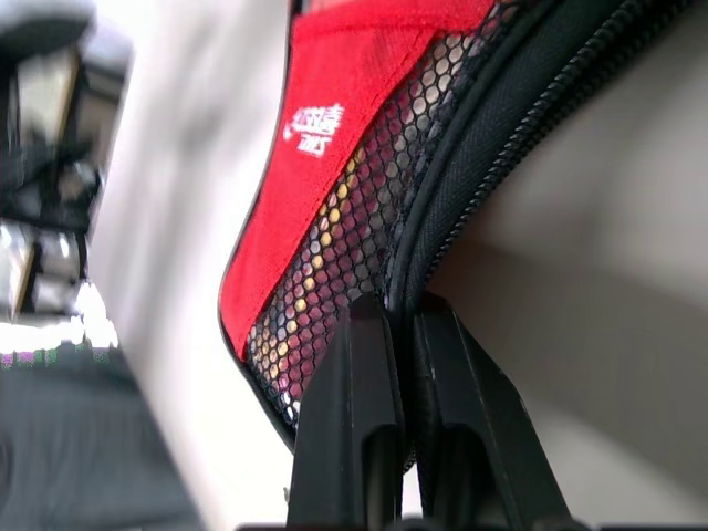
Tell me the distance from the viewpoint to the spot at pixel (x=608, y=86). No need to be exact.
Answer: ~8 cm
Work out which of the spot at pixel (x=425, y=264) and the spot at pixel (x=503, y=440) is closer to the camera.
Answer: the spot at pixel (x=503, y=440)
Is the camera more than 20 cm away from the spot at pixel (x=405, y=218)?
Answer: no
Check whether the distance from the camera to the spot at pixel (x=353, y=303) is below 14 cm.
Answer: yes
